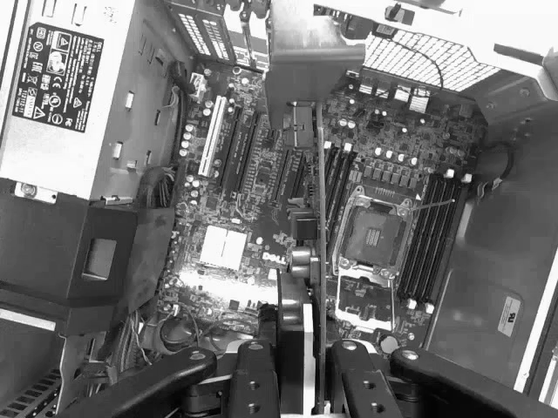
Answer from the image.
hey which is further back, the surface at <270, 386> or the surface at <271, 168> surface at <271, 168>
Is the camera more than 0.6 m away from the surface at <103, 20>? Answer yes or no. No.
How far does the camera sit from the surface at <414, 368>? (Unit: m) 0.093
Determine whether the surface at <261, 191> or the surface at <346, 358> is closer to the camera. surface at <346, 358>
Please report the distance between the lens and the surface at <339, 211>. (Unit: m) 0.377
